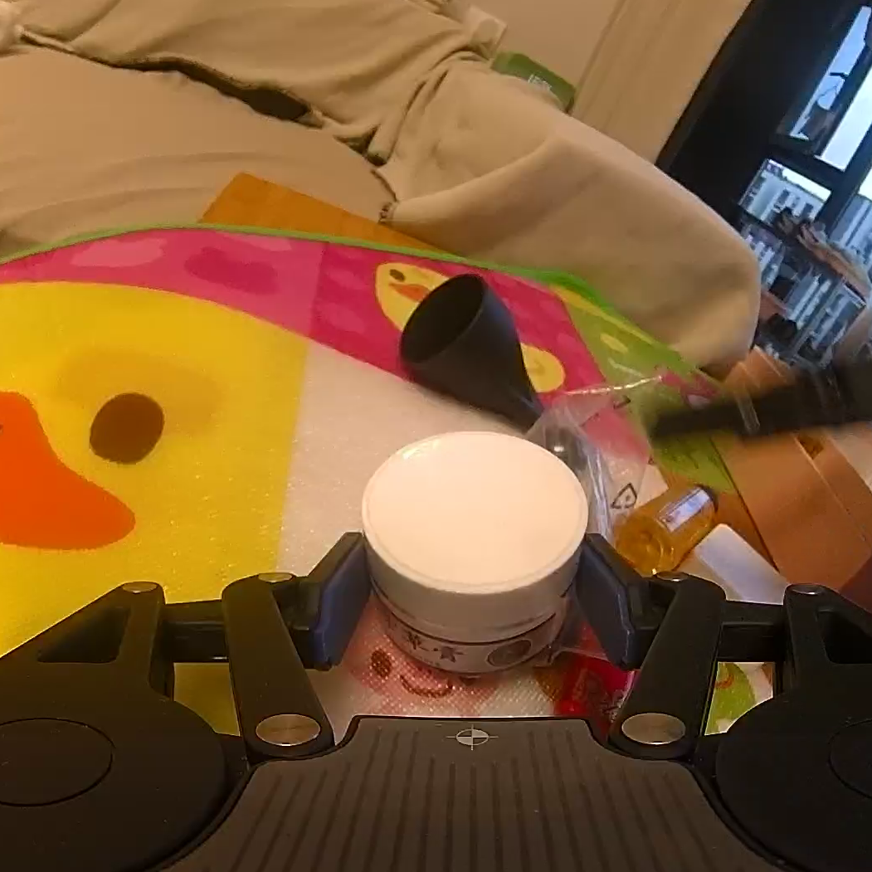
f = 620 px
I want to know how far the white-lidded jar is from the camera.
=> 4.9 inches
In the real world, how wide is the white-lidded jar?
=> 1.7 inches
